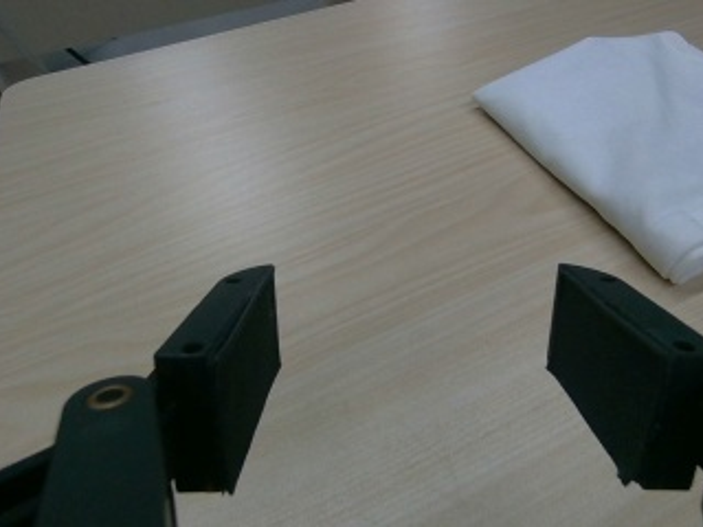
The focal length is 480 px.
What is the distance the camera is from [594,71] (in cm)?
29.4

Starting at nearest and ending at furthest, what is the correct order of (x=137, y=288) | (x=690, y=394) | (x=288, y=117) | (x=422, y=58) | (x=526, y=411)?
1. (x=690, y=394)
2. (x=526, y=411)
3. (x=137, y=288)
4. (x=288, y=117)
5. (x=422, y=58)

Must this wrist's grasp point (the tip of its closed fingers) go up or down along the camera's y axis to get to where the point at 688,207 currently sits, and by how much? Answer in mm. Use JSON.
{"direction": "up", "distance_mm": 34}

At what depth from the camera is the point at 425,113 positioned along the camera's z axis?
0.333 metres

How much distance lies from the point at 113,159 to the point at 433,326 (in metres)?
0.250

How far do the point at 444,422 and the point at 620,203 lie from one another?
14.1 cm

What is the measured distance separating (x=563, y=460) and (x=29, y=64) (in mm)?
1893

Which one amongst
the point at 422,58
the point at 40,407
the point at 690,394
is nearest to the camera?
the point at 690,394

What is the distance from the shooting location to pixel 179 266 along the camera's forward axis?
0.828 feet

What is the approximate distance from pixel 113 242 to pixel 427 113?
217mm

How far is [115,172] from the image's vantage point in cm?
31.8

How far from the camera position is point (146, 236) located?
0.271 m

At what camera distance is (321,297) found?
229 millimetres

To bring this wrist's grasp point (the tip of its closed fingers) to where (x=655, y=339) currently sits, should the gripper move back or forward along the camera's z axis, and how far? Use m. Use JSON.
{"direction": "back", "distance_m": 0.044}

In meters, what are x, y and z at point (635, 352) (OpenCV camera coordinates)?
(0.044, 0.014, 0.072)

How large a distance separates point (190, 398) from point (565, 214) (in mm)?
232

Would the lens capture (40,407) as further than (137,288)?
No

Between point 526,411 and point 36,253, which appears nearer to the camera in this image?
point 526,411

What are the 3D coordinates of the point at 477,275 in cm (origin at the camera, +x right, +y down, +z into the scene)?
(6.2, 0.6, 22.9)

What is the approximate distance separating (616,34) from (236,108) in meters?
0.325

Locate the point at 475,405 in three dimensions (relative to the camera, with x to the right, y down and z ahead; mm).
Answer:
(49, 56, 184)

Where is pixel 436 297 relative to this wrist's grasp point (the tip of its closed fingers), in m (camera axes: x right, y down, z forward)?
(0.024, 0.008, 0.109)

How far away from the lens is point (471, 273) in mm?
230

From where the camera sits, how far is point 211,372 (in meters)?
0.070

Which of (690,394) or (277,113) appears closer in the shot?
(690,394)

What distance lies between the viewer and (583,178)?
246 mm

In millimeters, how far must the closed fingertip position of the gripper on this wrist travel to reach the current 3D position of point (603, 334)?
43
